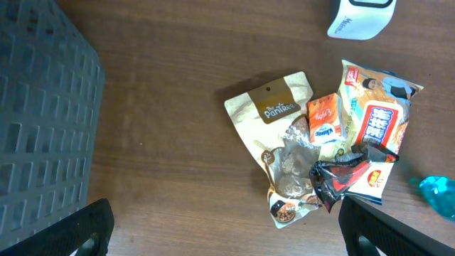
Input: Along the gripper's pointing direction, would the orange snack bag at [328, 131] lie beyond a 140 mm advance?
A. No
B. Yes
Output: B
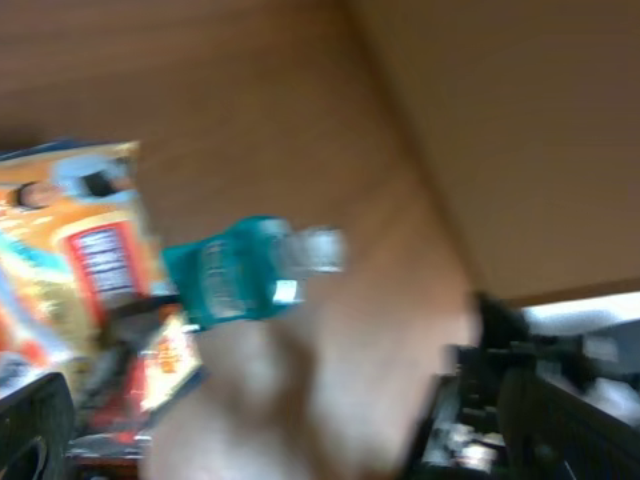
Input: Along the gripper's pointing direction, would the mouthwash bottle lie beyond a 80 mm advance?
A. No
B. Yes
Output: B
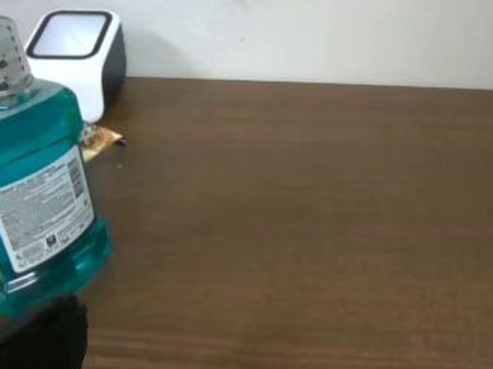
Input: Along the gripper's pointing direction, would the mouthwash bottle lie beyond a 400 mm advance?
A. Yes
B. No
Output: B
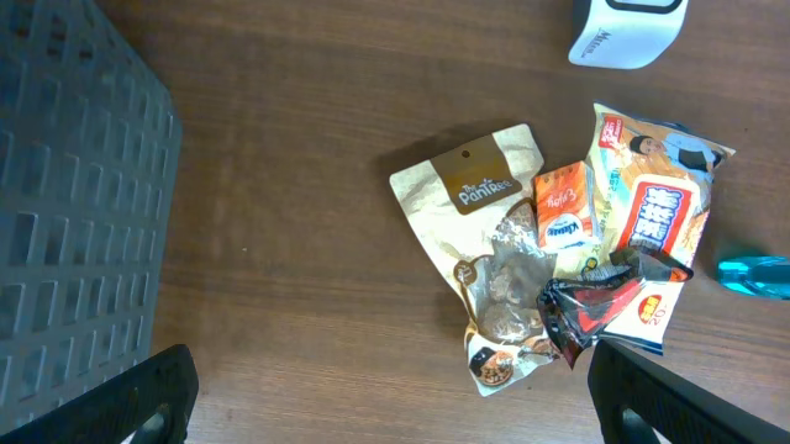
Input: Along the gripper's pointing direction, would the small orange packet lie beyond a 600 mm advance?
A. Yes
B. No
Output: B
